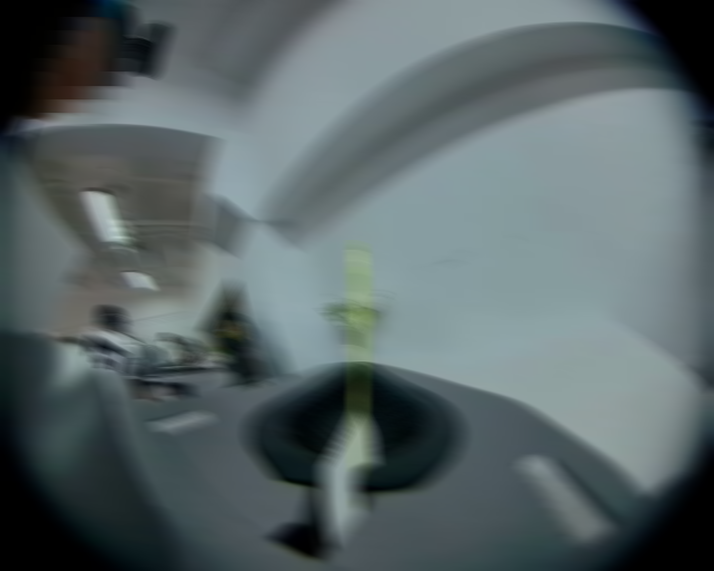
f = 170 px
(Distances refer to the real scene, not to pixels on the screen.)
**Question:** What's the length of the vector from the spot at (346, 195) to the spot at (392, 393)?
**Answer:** 24.1 inches.

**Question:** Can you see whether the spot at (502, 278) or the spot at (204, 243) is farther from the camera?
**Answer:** The spot at (204, 243).

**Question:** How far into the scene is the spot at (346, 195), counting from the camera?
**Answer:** 22.1 inches.

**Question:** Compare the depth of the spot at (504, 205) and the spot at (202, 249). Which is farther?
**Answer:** The spot at (202, 249).

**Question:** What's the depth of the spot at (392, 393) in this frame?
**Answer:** 2.7 inches.

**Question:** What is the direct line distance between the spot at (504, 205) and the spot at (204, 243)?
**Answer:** 119.2 inches.

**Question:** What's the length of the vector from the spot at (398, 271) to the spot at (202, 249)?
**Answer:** 120.4 inches.

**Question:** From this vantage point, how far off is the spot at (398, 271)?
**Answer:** 19.1 inches.

